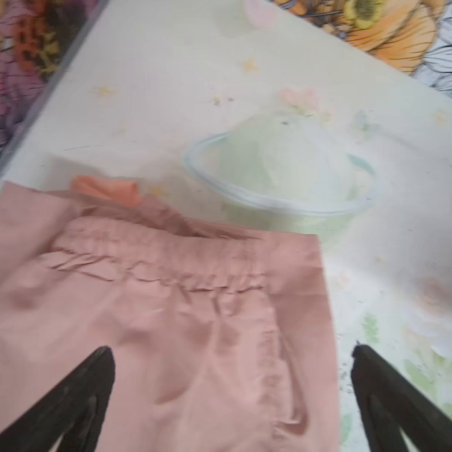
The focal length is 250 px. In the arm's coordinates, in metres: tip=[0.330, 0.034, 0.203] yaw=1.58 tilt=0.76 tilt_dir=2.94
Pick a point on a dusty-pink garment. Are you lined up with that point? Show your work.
Dusty-pink garment: pixel (204, 302)
Spot straight below the gripper: (205, 328)
Offset right in the image ≈ -0.002 m
Offset up in the image ≈ 0.018 m
Image right, in the arm's axes = (cos(yaw), sin(yaw)) = (cos(1.58), sin(1.58)) = (-0.009, 1.000)
Image up, in the arm's axes = (-sin(yaw), cos(yaw)) = (-1.000, -0.009)
Move = offset right × image right + offset up × image up = -0.002 × (-0.009, 1.000) + 0.018 × (-1.000, -0.009) = (-0.018, -0.002) m
Goal = tip + move = (0.330, 0.034) + (-0.018, -0.002) = (0.312, 0.032) m
Distance to move = √((-0.018)² + (-0.002)²) = 0.018 m
Lined up (within 0.02 m)? 0.018 < 0.02, so yes
